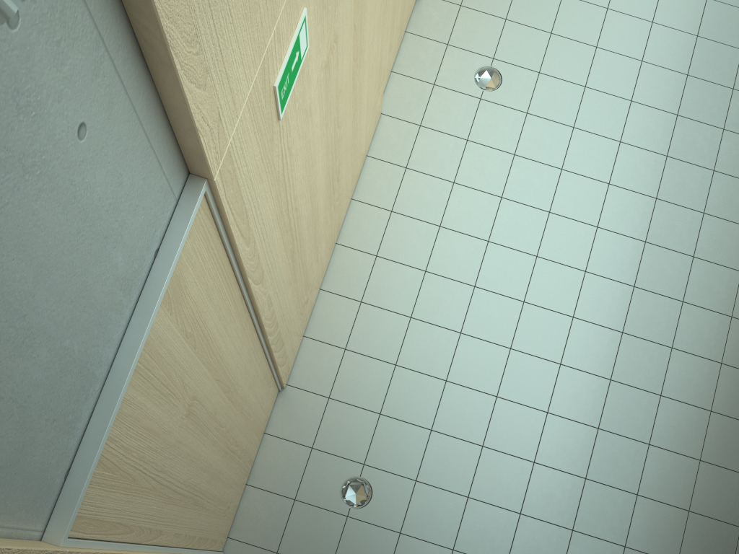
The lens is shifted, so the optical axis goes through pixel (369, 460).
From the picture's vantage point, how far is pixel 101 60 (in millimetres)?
1165

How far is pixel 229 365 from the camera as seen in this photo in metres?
2.49

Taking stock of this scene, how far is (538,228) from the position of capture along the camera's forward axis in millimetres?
3934

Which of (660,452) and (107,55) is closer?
(107,55)

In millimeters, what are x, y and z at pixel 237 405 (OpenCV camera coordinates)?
(-605, -255, 2817)

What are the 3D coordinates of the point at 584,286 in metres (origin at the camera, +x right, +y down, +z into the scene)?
(1.36, -1.10, 3.88)

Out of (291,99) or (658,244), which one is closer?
(291,99)

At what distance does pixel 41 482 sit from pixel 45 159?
700 mm

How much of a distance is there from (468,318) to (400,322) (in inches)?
16.7

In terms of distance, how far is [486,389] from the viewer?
3.74 m

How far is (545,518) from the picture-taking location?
362cm

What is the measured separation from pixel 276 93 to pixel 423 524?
2340mm

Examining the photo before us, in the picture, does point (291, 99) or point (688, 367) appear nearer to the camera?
point (291, 99)

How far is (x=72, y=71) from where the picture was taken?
1095 mm

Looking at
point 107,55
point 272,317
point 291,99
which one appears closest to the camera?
point 107,55

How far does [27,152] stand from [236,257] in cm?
108

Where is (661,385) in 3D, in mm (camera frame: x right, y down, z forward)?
(1804, -463, 3790)

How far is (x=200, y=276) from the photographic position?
1885 millimetres

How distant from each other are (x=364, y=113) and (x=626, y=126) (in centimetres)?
186

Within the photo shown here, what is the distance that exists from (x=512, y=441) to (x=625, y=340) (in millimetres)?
982

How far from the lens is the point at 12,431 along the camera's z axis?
4.11ft

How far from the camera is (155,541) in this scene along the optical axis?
225 cm

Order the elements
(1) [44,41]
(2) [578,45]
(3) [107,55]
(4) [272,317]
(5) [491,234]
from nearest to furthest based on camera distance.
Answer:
(1) [44,41] → (3) [107,55] → (4) [272,317] → (5) [491,234] → (2) [578,45]
